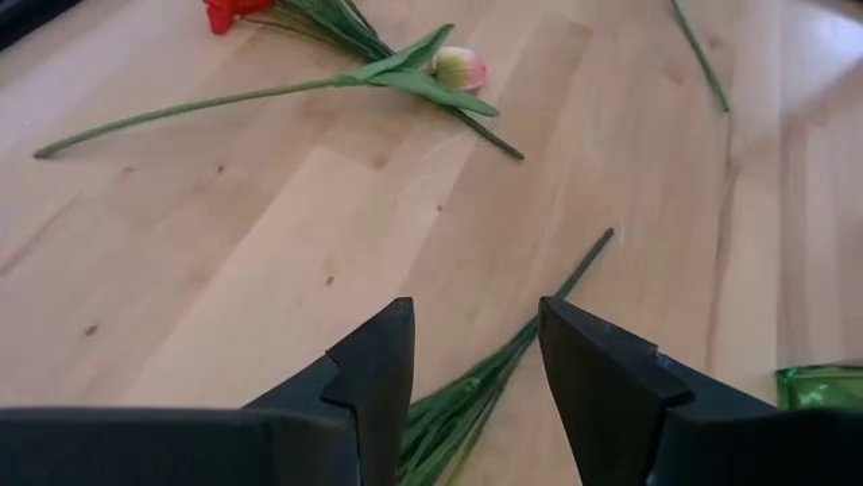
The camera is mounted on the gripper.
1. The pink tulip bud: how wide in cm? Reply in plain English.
The width across the pink tulip bud works out to 4.1 cm.
